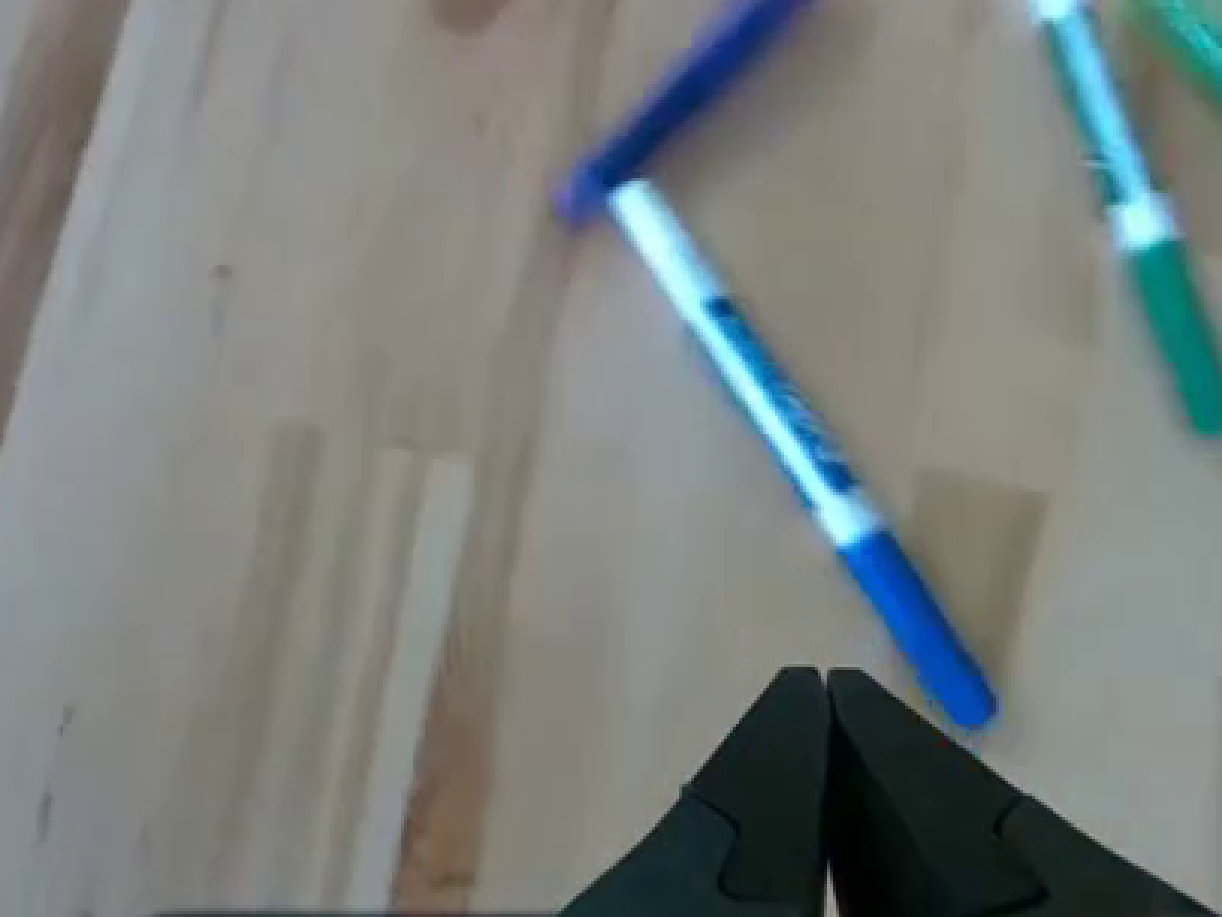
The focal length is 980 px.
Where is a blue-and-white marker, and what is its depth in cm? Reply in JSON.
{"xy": [855, 529], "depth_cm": 20.7}
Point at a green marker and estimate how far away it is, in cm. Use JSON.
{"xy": [1151, 251], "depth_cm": 23.4}
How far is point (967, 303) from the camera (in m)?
0.228
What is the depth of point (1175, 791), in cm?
22.4
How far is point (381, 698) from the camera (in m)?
0.194
